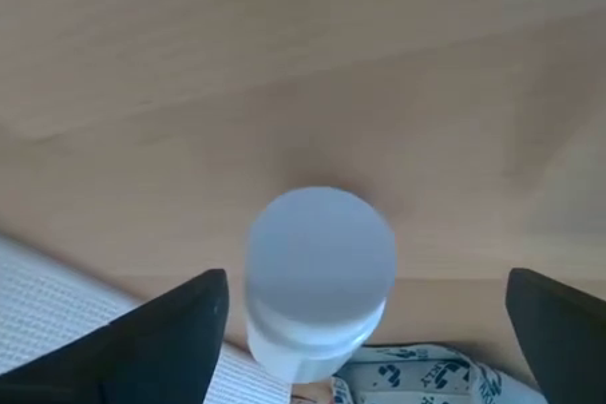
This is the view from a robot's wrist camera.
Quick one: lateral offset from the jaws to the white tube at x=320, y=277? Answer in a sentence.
To line the gripper up with the white tube at x=320, y=277, it needs to move 0.5 inches left.
